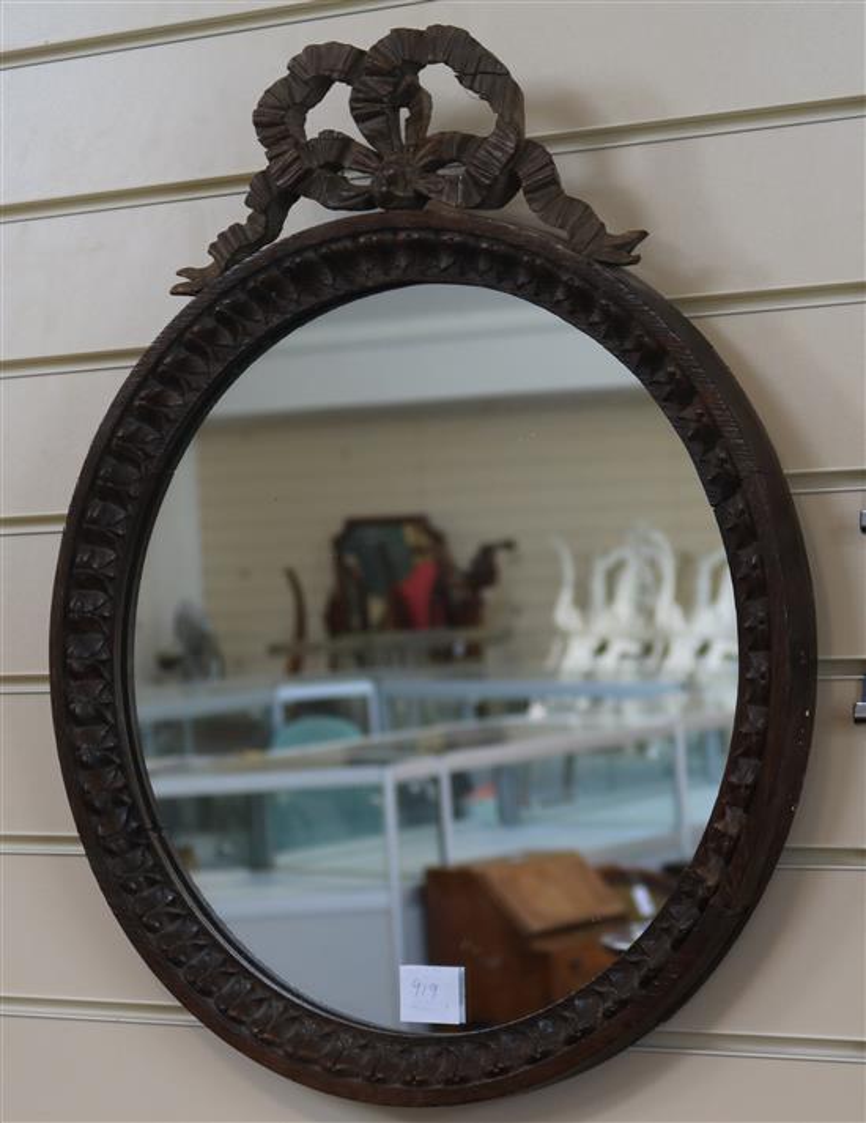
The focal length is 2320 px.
1. How far is the white price sticker from where the picture was taken? Round it.
5 feet, roughly.
2. what is distance of the surface at <13, 309> to the camera
Round it.
It's 5 feet away.
3. What's the z-distance of the surface at <638, 22> from the camera? Round it.
I'd say 5 feet.
